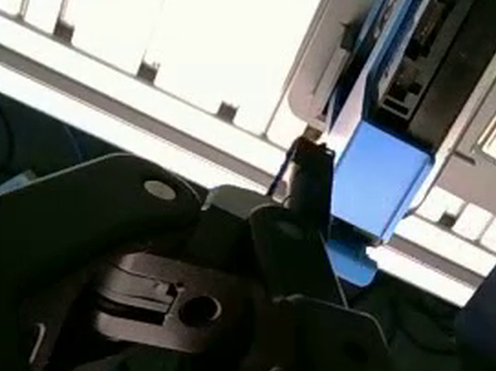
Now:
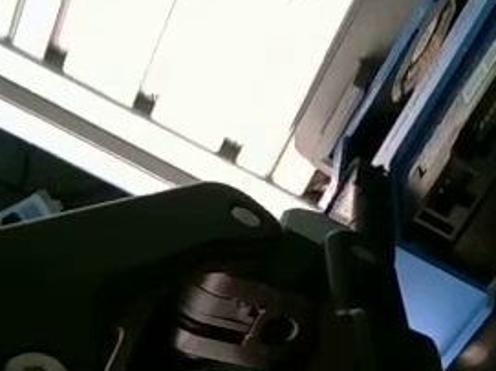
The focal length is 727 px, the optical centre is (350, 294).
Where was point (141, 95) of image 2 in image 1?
[144, 65]
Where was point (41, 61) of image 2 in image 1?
[51, 35]
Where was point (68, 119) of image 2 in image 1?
[77, 88]
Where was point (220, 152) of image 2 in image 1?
[218, 114]
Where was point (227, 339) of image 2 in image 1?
moved
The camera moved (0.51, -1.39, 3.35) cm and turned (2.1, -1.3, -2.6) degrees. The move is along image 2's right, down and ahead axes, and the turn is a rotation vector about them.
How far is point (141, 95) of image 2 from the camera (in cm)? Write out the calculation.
In image 1: (144, 65)
Lens distortion: small
Corrected for the turn = (144, 65) rotated by (-2.1, 1.3, 2.6) degrees = (174, 87)
Parallax in x = 174 - 141 = 33 px
Pixels from centre = 174 - 350 = -176 px
Depth = (focal length * move right - pixels from centre * move ahead) / parallax = (727 * 0.51 - (-176) * 3.35) / 33 = (370.77 - (-589.6)) / 33 = 960.37 / 33 = 29.1 cm
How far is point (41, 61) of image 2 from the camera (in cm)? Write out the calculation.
In image 1: (51, 35)
Lens distortion: small
Corrected for the turn = (51, 35) rotated by (-2.1, 1.3, 2.6) degrees = (85, 54)
Parallax in x = 85 - 41 = 44 px
Pixels from centre = 85 - 350 = -265 px
Depth = (focal length * move right - pixels from centre * move ahead) / parallax = (727 * 0.51 - (-265) * 3.35) / 44 = (370.77 - (-887.75)) / 44 = 1258.52 / 44 = 28.6 cm
